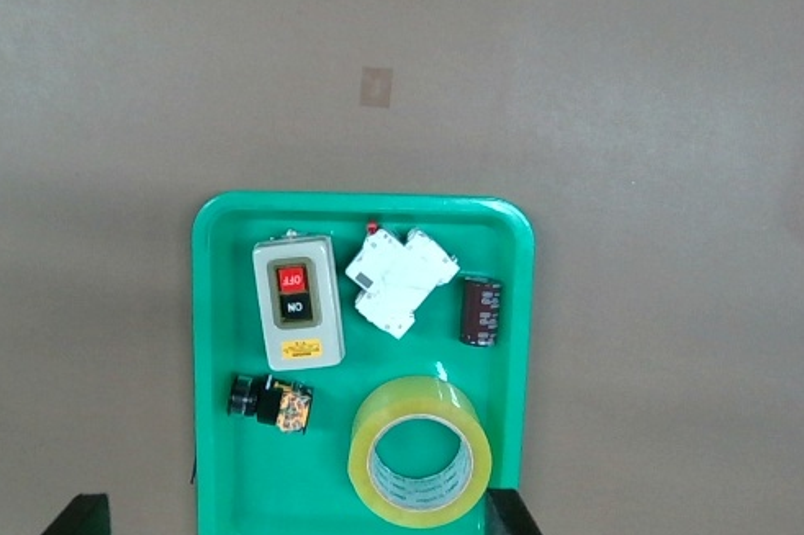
Input: Measure how far the tape is from the gripper's fingertips.
Output: 0.374 m from the fingertips.
